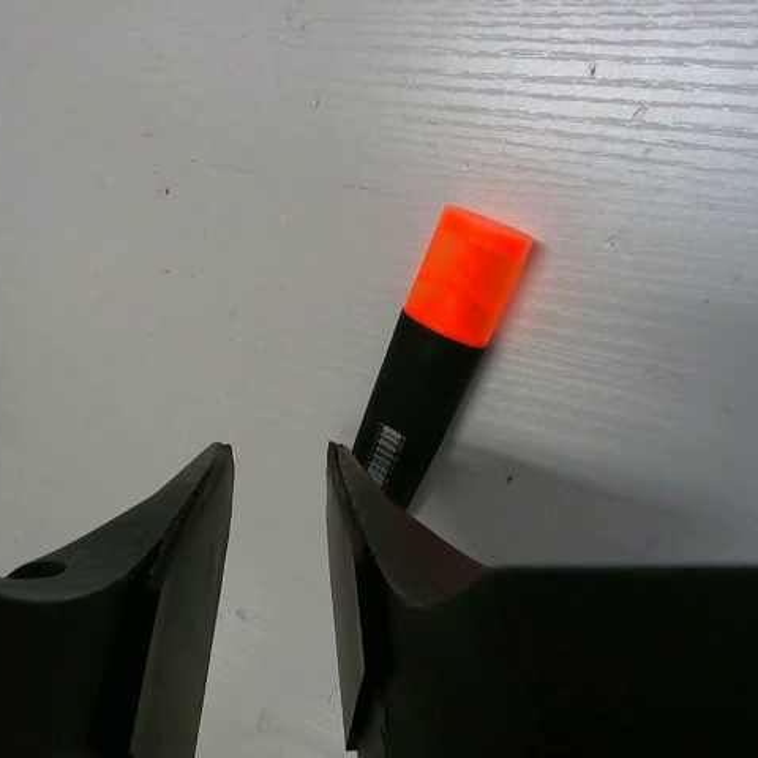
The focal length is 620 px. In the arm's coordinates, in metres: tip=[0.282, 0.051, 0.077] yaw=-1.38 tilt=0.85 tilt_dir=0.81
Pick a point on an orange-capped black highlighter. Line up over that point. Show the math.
Orange-capped black highlighter: at (474, 259)
Going straight down, the gripper lands at: (381, 409)
Error right in the image ≈ 0.027 m
Error up in the image ≈ 0.047 m
Image right, in the arm's axes = (cos(yaw), sin(yaw)) = (cos(-1.38), sin(-1.38)) = (0.190, -0.982)
Image up, in the arm's axes = (-sin(yaw), cos(yaw)) = (0.982, 0.190)
Move = error right * image right + error up * image up = 0.027 * (0.190, -0.982) + 0.047 * (0.982, 0.190) = (0.051, -0.018) m
New position = tip + move = (0.282, 0.051) + (0.051, -0.018) = (0.333, 0.033) m
Length of the move = sqrt(0.051^2 + (-0.018)^2) = 0.054 m
Lined up already (within 0.02 m)? 0.054 >= 0.02, so no
